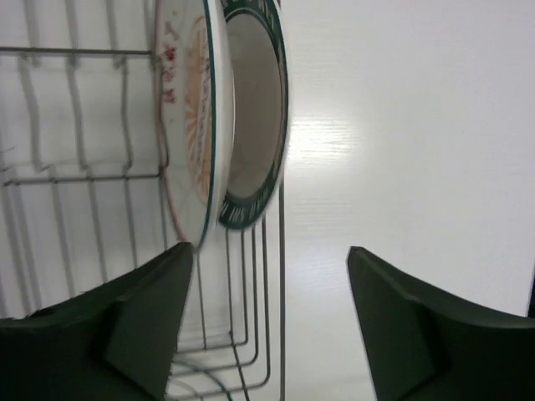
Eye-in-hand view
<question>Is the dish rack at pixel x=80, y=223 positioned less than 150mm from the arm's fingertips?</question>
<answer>no</answer>
